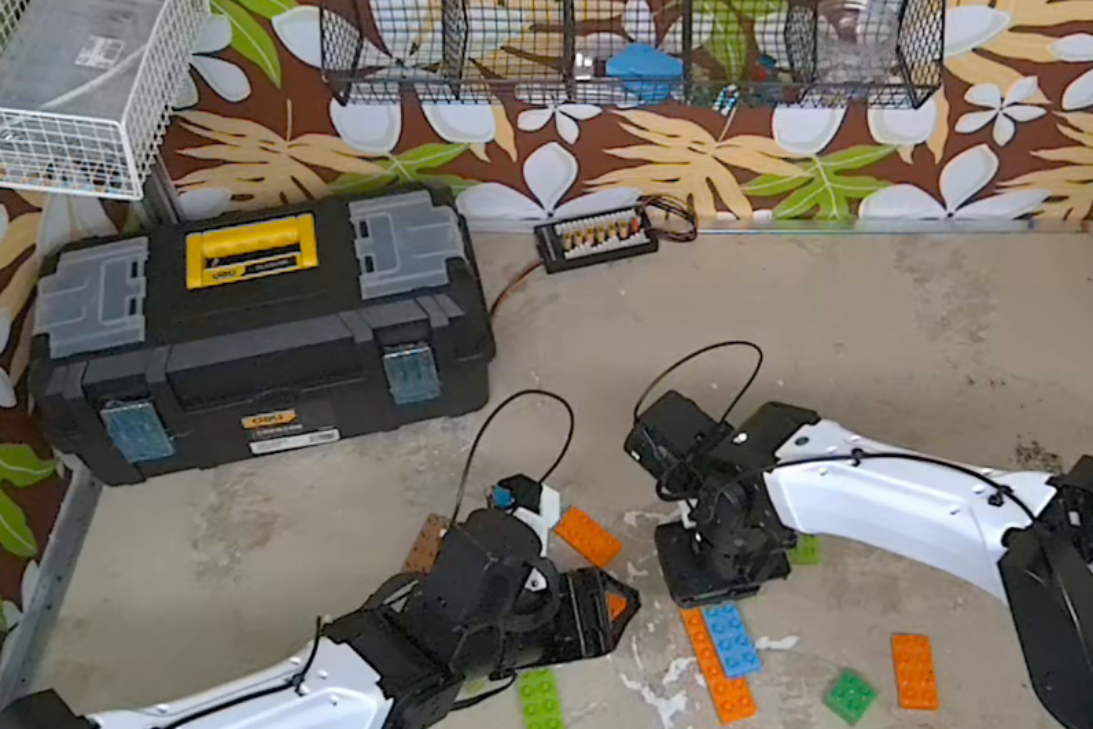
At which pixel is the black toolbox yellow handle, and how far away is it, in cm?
(214, 331), 90.9 cm
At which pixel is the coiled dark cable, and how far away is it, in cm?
(694, 231), 122.9 cm
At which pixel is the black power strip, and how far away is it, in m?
(566, 245), 1.200 m
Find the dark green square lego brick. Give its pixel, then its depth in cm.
(847, 693), 86.4 cm
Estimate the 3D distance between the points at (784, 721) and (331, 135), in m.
0.79
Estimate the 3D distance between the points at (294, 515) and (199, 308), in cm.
22.3
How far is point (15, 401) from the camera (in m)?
0.95
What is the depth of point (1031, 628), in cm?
50.9
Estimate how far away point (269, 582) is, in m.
0.95
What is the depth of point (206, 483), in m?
1.01
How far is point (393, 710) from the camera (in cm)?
61.1
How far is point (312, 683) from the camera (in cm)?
57.8
